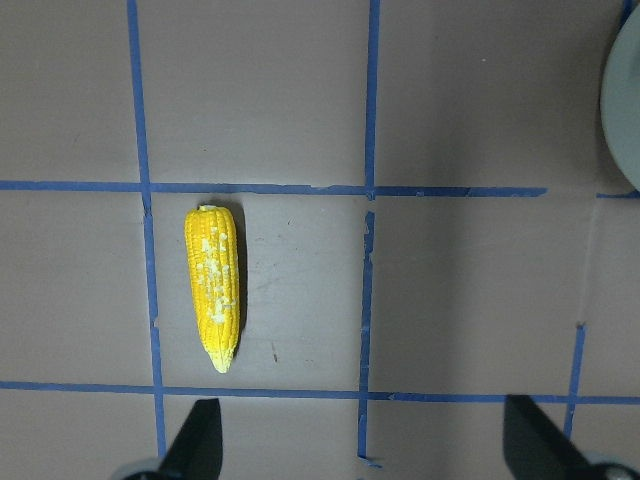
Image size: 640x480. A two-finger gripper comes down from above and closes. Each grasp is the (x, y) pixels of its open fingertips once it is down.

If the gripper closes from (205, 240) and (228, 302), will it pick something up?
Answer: No

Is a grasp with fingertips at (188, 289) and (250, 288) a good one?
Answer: Yes

